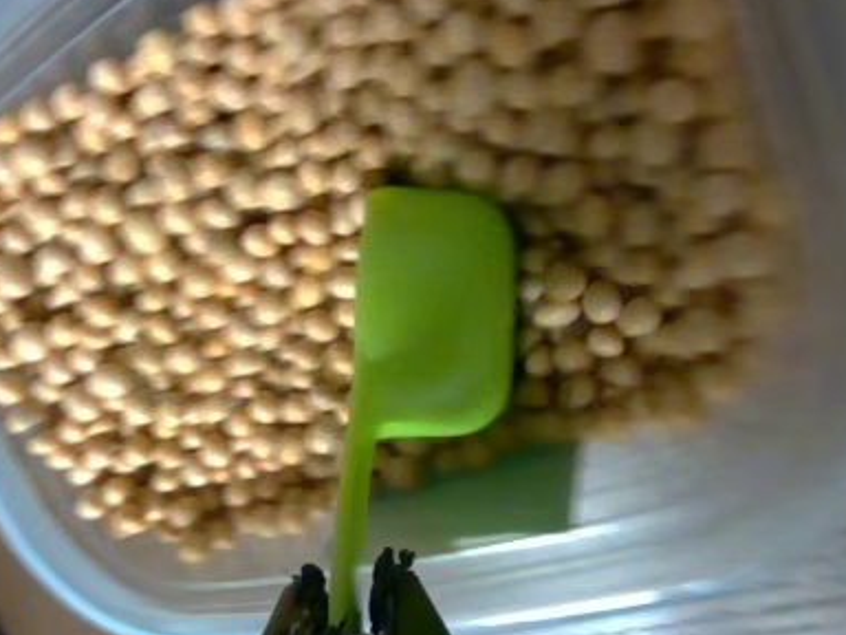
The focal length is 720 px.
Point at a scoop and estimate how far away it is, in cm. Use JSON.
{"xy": [432, 369], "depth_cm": 11.0}
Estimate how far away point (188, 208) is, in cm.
12.5
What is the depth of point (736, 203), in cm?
9.8
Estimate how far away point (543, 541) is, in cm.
11.1
